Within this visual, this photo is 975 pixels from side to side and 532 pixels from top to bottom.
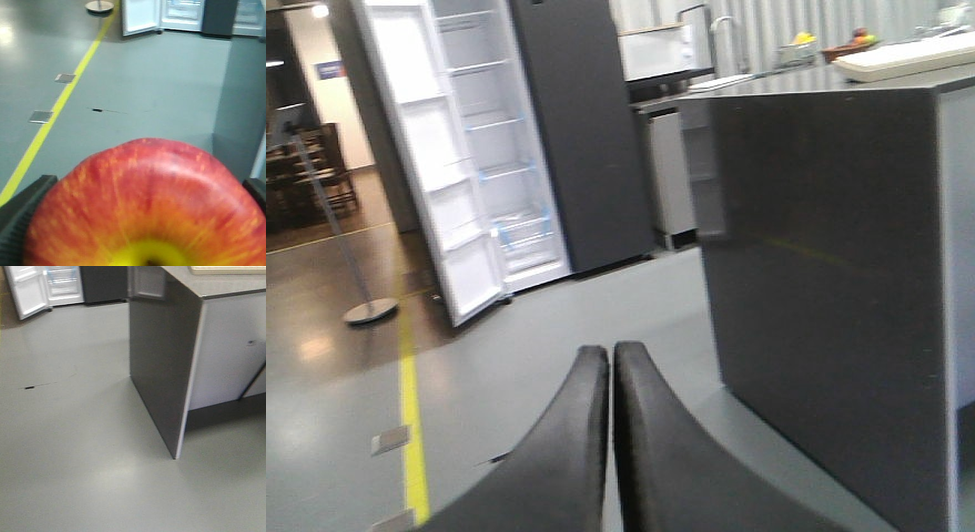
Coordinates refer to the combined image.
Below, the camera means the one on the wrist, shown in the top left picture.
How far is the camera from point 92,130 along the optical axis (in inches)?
74.27

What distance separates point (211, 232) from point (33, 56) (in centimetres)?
267.9

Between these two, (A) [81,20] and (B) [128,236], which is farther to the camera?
(A) [81,20]

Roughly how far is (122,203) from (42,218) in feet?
0.076

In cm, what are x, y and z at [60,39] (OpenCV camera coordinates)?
(-62.9, -81.6, 277.4)

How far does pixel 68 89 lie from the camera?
2207 millimetres

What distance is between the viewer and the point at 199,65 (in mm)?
2442

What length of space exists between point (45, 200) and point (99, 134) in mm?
1772

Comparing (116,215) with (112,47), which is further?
(112,47)

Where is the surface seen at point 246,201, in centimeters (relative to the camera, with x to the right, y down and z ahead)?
(3.2, 1.9, 8.8)

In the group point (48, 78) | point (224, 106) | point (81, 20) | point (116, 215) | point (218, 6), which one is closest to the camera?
point (116, 215)

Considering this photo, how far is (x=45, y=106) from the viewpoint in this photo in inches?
81.23

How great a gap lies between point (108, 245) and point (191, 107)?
2.011m

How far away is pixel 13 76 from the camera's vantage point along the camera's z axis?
233.9 centimetres

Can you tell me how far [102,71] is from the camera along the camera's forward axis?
2391mm

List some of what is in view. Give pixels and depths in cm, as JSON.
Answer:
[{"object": "apple", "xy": [149, 214], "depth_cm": 8.2}]

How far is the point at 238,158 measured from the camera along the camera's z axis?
3.520 feet

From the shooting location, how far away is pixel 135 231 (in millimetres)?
83
